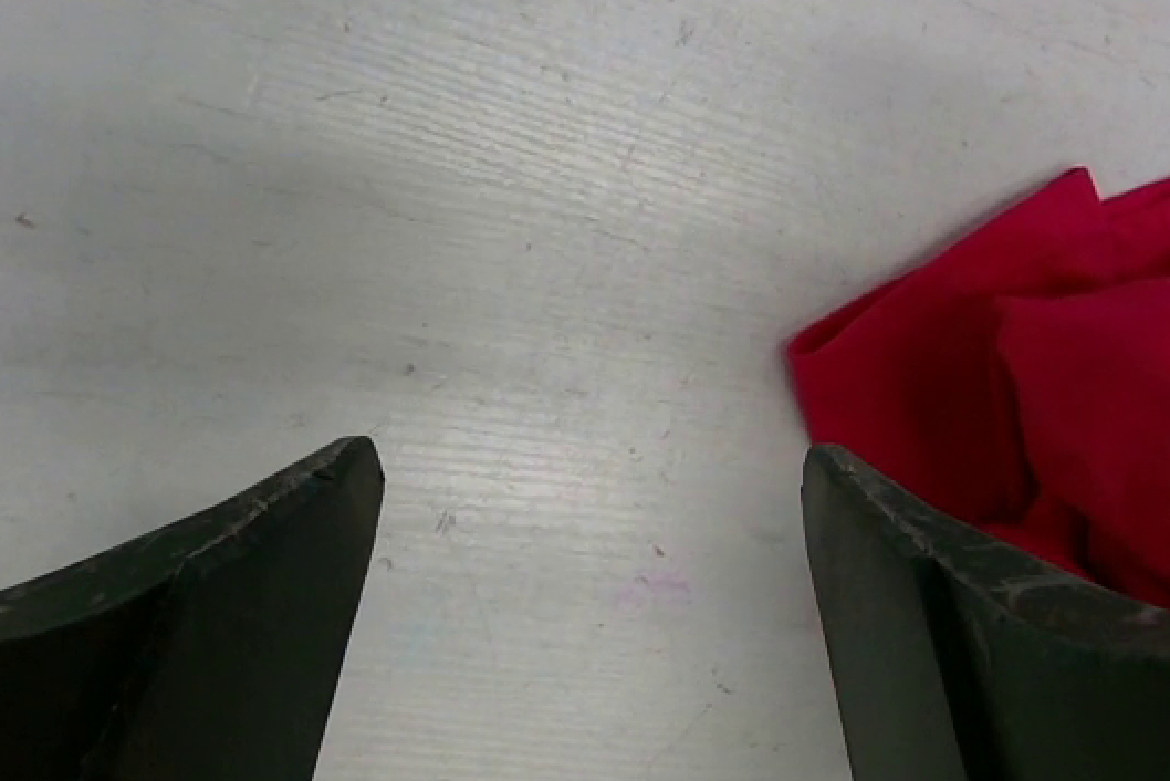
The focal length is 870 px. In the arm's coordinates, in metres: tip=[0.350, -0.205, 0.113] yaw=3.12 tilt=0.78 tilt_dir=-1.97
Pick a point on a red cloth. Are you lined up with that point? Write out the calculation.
Red cloth: at (1104, 379)
Where the gripper would land if lowered straight down: (481, 369)
Error right in the image ≈ 0.160 m
Error up in the image ≈ -0.003 m
Image right, in the arm's axes = (cos(yaw), sin(yaw)) = (cos(3.12), sin(3.12)) = (-1.000, 0.022)
Image up, in the arm's axes = (-sin(yaw), cos(yaw)) = (-0.022, -1.000)
Move = error right × image right + error up × image up = 0.160 × (-1.000, 0.022) + (-0.003) × (-0.022, -1.000) = (-0.160, 0.007) m
New position = tip + move = (0.350, -0.205) + (-0.160, 0.007) = (0.190, -0.198) m
Distance to move = √((-0.160)² + 0.007²) = 0.160 m
Lined up (within 0.02 m)? 0.160 ≥ 0.02, so no
